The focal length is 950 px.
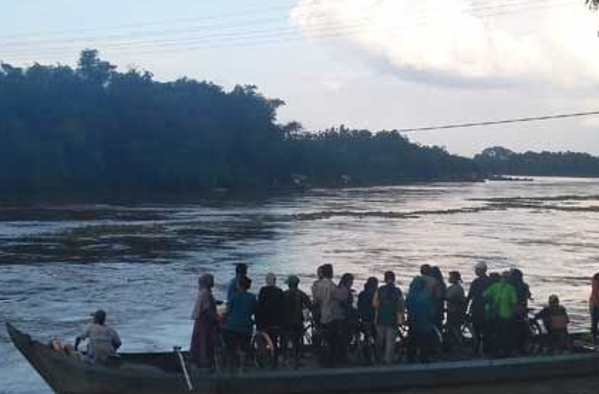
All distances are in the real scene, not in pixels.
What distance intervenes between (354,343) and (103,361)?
401 cm

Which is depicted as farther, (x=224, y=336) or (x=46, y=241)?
(x=46, y=241)

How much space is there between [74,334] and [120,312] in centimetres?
326

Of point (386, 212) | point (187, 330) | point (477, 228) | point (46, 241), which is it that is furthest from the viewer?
point (386, 212)

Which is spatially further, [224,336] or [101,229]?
[101,229]

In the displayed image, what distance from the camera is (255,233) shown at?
4941 cm

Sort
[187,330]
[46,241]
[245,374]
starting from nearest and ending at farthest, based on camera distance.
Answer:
1. [245,374]
2. [187,330]
3. [46,241]

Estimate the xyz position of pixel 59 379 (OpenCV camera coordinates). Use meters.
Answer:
(-3.48, 2.64, 13.99)

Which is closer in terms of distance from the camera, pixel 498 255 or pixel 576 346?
pixel 576 346

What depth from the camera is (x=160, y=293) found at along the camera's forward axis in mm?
27313

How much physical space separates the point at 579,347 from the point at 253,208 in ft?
196

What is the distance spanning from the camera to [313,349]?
15526 millimetres

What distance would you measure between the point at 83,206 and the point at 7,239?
98.0 ft

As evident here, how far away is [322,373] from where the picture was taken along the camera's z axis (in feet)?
46.2

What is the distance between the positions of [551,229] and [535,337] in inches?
1645

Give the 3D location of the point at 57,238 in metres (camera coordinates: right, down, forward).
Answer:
(-11.05, 1.91, 44.54)

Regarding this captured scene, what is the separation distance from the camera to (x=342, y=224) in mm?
57386

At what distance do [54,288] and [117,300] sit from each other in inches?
131

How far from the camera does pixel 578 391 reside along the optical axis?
1508 centimetres

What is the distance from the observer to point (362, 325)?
1482 cm

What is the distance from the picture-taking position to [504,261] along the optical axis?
37.3 metres

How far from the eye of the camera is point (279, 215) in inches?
2587

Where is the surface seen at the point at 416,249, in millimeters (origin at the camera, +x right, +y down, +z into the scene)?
(5044, 2272, 40966)
